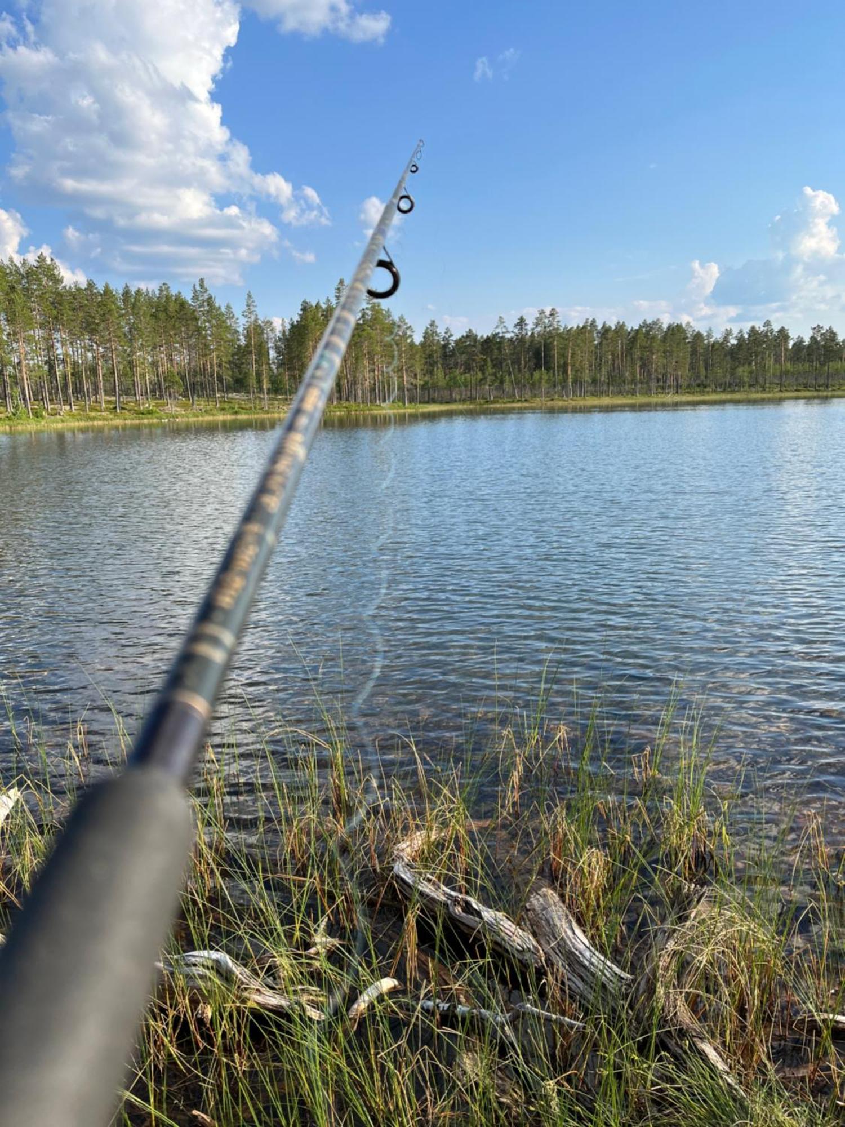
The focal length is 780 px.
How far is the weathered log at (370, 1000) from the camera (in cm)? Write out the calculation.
Edges: (348, 1018), (396, 979)
Physical span ≈ 39.9 cm
Span in pixels = √((396 − 348)² + (1018 − 979)²) = 62 px
Distance = focal length × physical span / span in pixels = 780 × 39.9 / 62 = 502.0 cm
